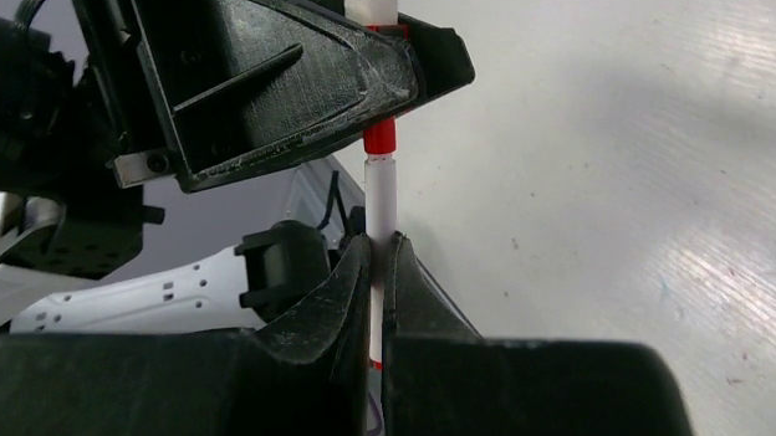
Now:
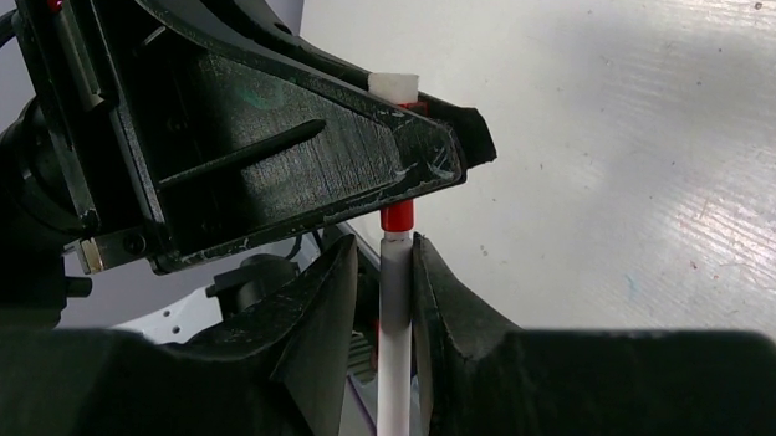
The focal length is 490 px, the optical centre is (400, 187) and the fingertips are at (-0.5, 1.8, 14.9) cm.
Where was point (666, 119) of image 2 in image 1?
[720, 130]
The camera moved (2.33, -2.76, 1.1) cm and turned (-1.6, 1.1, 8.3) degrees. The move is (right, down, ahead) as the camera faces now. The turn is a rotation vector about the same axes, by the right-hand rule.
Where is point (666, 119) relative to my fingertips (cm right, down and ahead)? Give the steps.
In image 1: (720, 130)
Lens distortion: small
Corrected for the turn = (720, 130) rotated by (1.6, -1.1, -8.3) degrees = (696, 72)
Parallax in y = 72 - 119 = -47 px
Pixels from centre = 72 - 187 = -115 px
Depth = (focal length * move down - pixels from centre * move ahead) / parallax = (490 * (-2.76) - (-115) * 1.1) / (-47) = (-1352.4 - (-126.5)) / (-47) = -1225.9 / (-47) = 26.1 cm
Right of the camera: about 14.4 cm
Down from the camera: about -3.6 cm
From the fingertips = (right, down, depth) - fingertips = (14.4, -3.6, 26.1) - (-0.5, 1.8, 14.9) = (14.9, -5.4, 11.2) cm
Between the fingers? no
